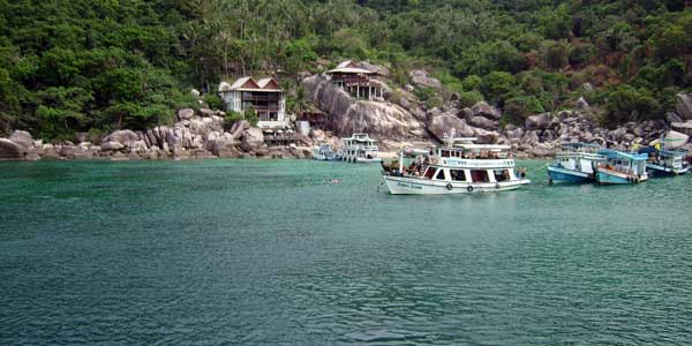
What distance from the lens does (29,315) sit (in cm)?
2011

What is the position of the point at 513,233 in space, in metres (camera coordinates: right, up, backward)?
(9.07, -3.27, -33.62)

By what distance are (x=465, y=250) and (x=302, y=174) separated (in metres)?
38.3

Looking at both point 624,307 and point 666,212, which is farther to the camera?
point 666,212

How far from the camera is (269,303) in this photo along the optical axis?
21.2m

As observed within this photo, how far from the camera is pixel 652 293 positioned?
73.8 ft

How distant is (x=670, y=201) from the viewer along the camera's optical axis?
151 feet

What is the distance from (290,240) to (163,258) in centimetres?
661

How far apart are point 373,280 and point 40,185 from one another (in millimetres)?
39569

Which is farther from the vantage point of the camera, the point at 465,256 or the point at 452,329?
the point at 465,256

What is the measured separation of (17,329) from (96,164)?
195ft

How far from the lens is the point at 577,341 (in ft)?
58.9

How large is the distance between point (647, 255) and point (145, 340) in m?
22.1

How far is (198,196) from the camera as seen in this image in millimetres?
47406

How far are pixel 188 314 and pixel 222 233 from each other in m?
13.2

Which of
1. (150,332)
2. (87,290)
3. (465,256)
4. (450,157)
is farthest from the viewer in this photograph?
(450,157)

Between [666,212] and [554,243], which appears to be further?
[666,212]

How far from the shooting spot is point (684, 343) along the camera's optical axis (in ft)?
58.8

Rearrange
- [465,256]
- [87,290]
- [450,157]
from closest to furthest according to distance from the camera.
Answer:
1. [87,290]
2. [465,256]
3. [450,157]

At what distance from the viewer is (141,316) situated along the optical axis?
19.9 meters

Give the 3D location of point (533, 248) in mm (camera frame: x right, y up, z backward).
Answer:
(8976, -3618, -29797)

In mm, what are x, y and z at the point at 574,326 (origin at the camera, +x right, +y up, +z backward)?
(7038, -4733, -19125)

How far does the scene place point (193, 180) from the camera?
5809 cm
